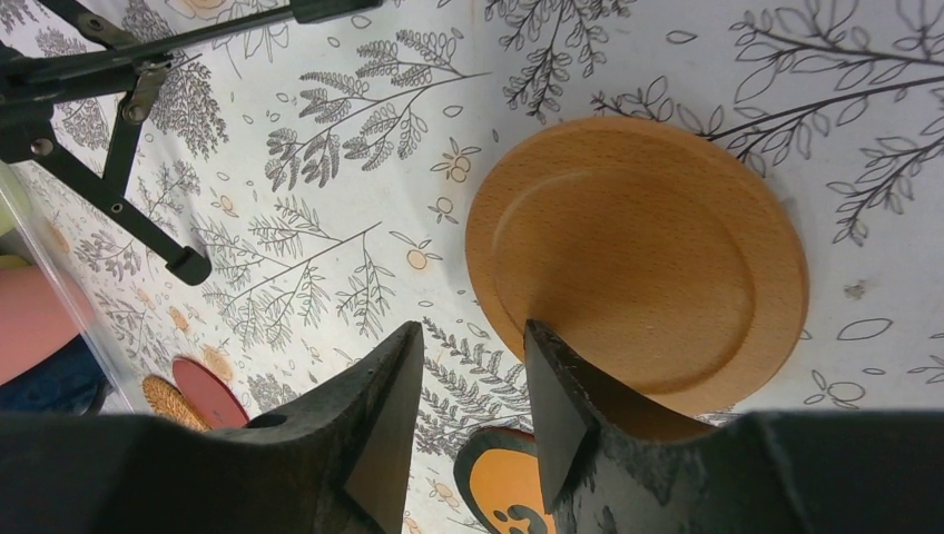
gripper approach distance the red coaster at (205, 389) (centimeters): 7.9
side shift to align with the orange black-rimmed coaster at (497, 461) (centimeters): 0.9 to the right
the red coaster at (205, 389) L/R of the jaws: left
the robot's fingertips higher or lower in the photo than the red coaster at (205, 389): higher
